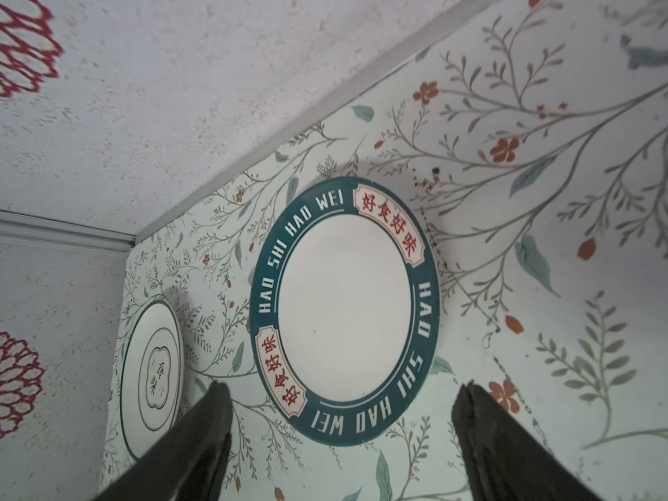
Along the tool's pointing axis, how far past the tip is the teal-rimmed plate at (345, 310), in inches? 4.7 in
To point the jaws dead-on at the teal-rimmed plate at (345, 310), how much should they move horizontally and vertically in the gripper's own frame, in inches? 0.1 in to the left; 2.4 in down
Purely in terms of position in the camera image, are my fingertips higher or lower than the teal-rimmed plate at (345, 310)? lower
